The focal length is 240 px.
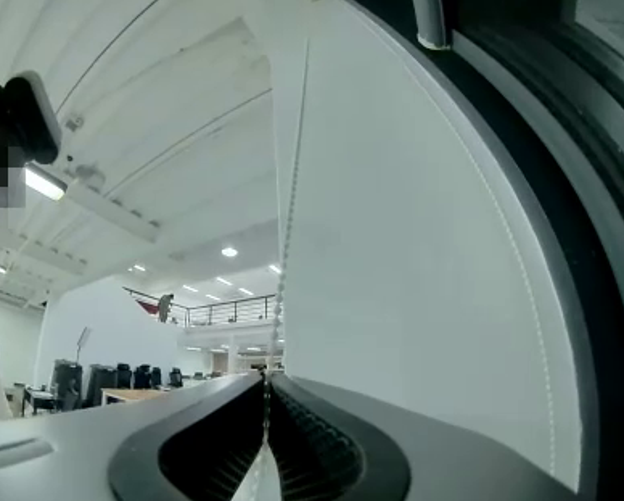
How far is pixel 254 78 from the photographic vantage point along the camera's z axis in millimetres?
1121

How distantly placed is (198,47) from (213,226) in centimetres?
131.1

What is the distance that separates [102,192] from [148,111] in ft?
3.212

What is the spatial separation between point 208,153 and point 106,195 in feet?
3.477

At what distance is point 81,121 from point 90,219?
1.212m

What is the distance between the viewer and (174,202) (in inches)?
73.62

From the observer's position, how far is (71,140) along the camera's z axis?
43.26 inches

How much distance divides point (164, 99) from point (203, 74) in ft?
0.902

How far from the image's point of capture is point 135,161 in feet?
4.648

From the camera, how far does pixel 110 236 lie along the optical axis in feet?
6.844

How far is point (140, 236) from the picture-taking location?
195.9cm

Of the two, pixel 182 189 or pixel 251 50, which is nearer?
pixel 251 50

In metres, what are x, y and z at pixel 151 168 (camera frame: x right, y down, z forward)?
(-1.151, -0.628, 1.503)

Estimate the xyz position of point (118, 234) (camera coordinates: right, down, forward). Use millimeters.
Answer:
(-2023, -203, 2067)

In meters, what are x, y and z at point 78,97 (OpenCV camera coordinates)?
(-1.303, -0.935, 0.890)

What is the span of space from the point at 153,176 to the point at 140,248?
0.948m

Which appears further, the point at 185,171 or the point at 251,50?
the point at 185,171

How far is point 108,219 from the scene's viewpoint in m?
1.667

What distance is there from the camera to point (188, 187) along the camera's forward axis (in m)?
1.751

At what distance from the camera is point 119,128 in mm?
1160
